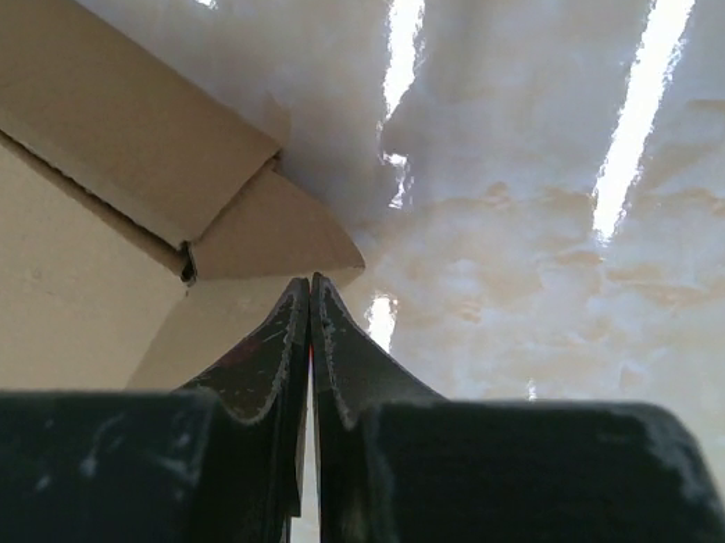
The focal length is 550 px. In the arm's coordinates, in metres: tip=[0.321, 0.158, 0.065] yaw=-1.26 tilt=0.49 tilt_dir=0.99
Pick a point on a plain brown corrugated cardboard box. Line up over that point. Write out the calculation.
Plain brown corrugated cardboard box: at (21, 285)
Going straight down, the gripper lands at: (340, 239)
Error right in the image ≈ -0.085 m
Error up in the image ≈ -0.007 m
Image right, in the arm's axes = (cos(yaw), sin(yaw)) = (cos(-1.26), sin(-1.26)) = (0.306, -0.952)
Image up, in the arm's axes = (-sin(yaw), cos(yaw)) = (0.952, 0.306)
Move = error right · image right + error up · image up = -0.085 · (0.306, -0.952) + (-0.007) · (0.952, 0.306) = (-0.033, 0.079) m
New position = tip + move = (0.321, 0.158) + (-0.033, 0.079) = (0.288, 0.237) m
Length of the move = √((-0.033)² + 0.079²) = 0.086 m
Lined up before the move (within 0.02 m)? 0.086 ≥ 0.02, so no
